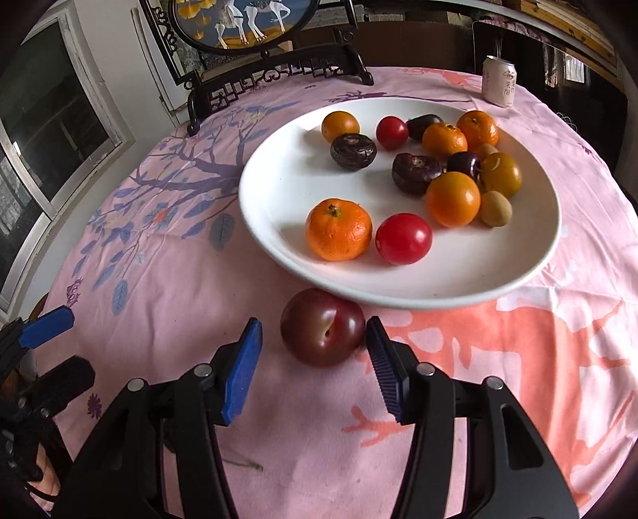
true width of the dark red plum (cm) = 4
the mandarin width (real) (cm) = 4
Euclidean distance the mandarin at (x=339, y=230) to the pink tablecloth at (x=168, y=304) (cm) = 15
